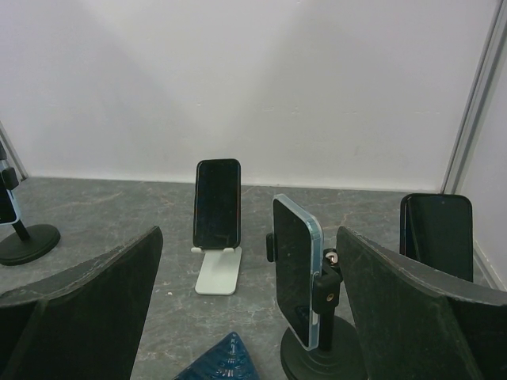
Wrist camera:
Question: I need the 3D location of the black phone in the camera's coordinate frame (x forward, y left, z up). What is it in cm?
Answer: [50.1, 5.6, -1.9]

